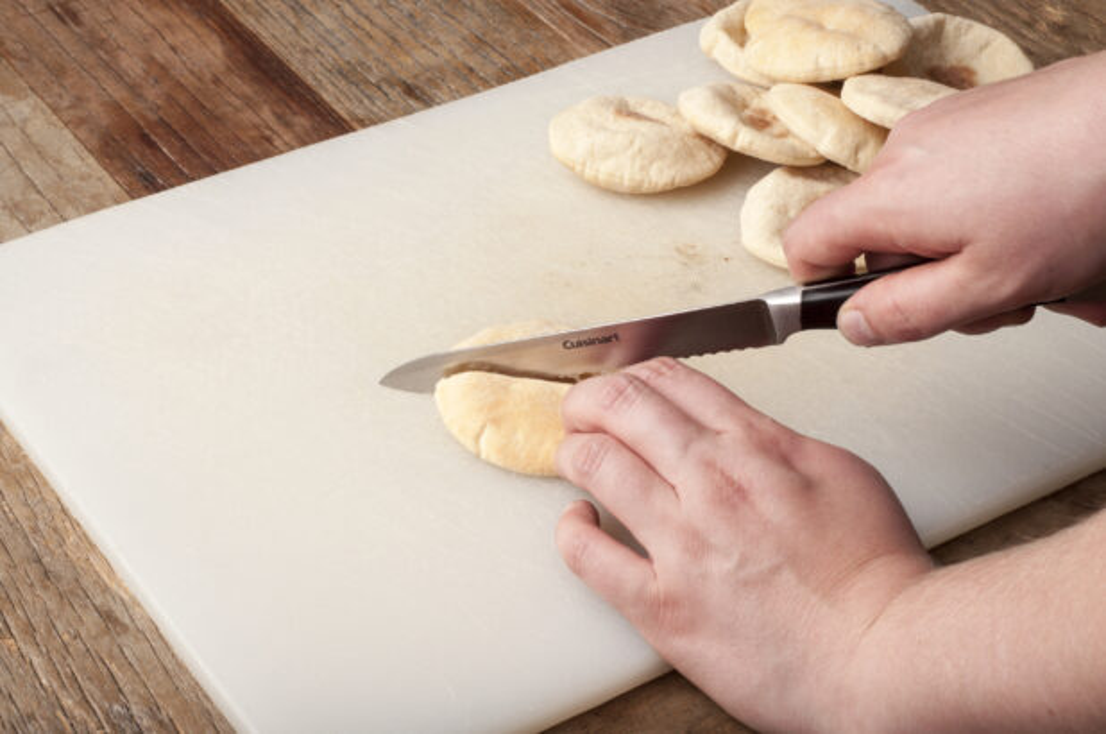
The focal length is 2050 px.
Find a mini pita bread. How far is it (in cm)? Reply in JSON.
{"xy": [632, 145], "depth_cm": 82.3}
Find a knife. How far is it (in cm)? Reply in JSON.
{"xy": [645, 337], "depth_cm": 72.7}
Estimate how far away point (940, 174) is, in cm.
69.6
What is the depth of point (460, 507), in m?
0.713
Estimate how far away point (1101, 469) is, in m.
0.745
